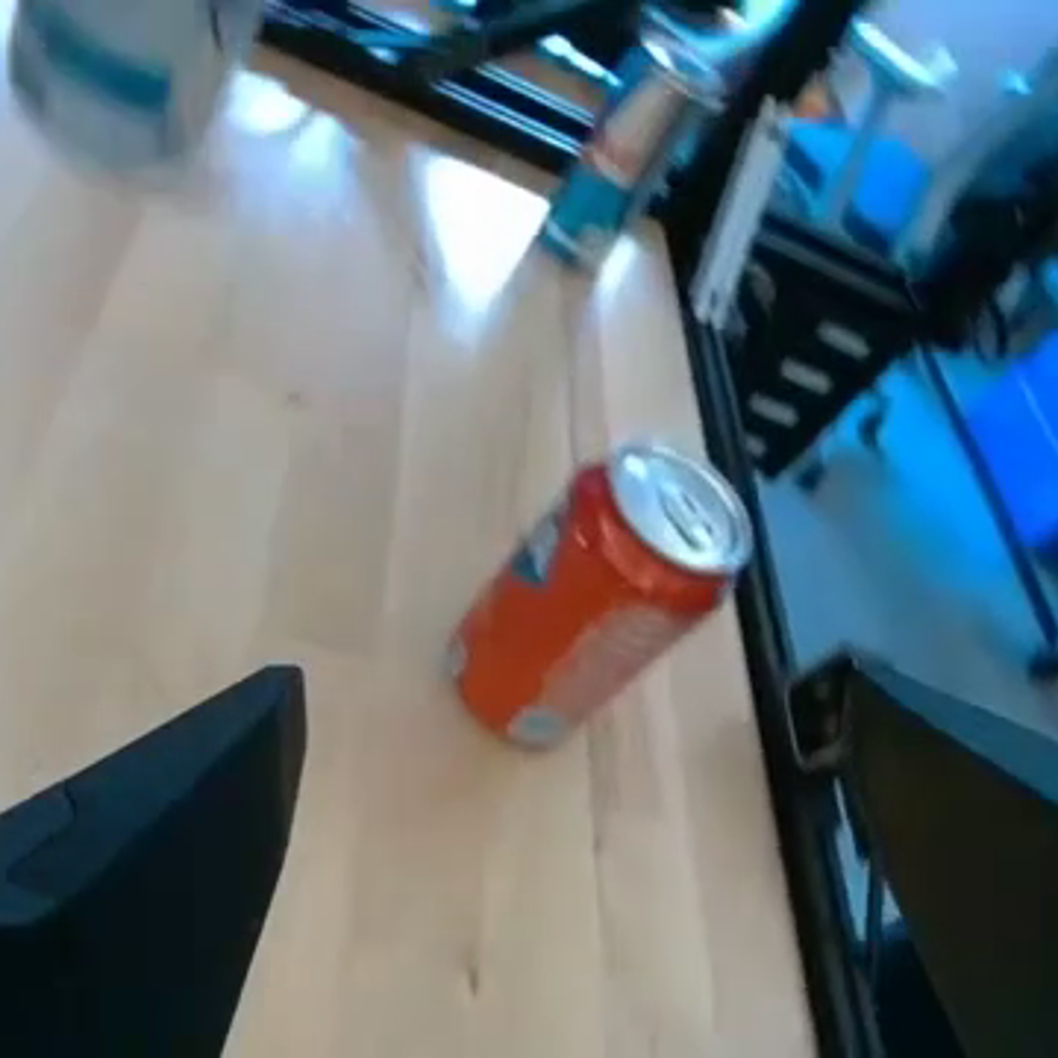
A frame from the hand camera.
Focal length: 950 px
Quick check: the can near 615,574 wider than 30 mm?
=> Yes
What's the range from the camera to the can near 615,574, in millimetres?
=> 300
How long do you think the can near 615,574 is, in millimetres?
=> 128
